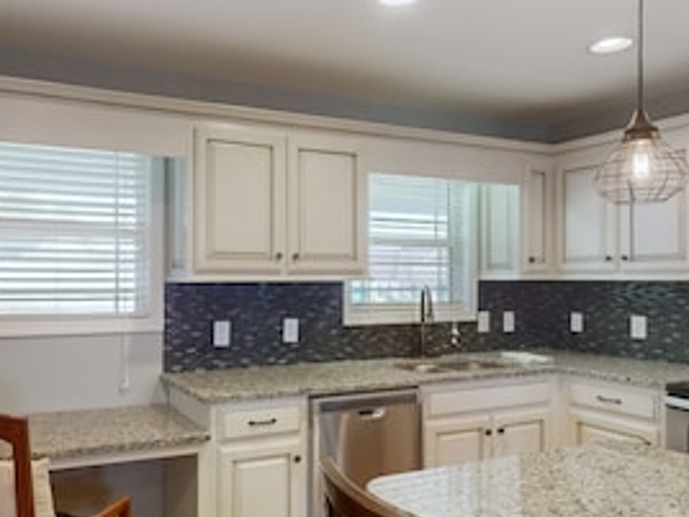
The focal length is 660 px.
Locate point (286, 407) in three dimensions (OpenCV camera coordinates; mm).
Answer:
(-263, 637, 2763)

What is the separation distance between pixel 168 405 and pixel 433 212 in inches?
77.2

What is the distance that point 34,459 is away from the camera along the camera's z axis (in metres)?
2.03

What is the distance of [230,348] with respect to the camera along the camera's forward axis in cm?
323

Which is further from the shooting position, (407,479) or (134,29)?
(134,29)

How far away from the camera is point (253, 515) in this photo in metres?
2.67

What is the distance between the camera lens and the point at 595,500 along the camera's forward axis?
5.10 ft

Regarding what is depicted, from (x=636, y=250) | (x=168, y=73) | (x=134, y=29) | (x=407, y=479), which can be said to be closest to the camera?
(x=407, y=479)

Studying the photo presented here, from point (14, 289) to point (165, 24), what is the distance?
1312 mm

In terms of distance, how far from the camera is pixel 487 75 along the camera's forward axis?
11.2ft

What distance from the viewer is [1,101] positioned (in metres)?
2.39

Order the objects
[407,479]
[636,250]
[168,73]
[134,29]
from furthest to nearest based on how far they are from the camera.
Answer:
[636,250] > [168,73] > [134,29] > [407,479]

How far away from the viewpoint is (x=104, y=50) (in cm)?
277

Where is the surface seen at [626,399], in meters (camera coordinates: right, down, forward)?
(1.32, 0.69, 3.36)

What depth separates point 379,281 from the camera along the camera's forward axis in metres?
3.81

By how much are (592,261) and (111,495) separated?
283 centimetres

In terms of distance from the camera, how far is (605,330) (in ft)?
13.7

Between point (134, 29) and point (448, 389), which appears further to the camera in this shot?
point (448, 389)

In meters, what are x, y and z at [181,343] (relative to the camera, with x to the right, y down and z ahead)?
(-0.81, 0.41, 3.09)

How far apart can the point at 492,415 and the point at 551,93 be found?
1782 millimetres

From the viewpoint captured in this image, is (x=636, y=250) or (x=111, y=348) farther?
(x=636, y=250)

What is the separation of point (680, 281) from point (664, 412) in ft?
2.87

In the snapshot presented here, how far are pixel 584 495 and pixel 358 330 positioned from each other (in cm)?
214
